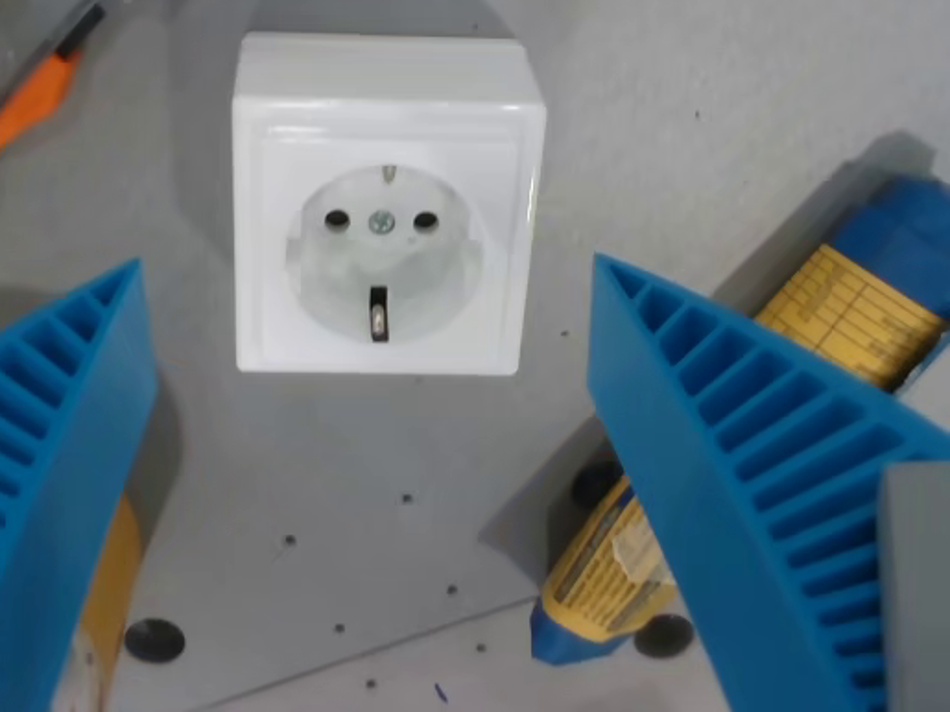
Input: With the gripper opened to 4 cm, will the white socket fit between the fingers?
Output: no
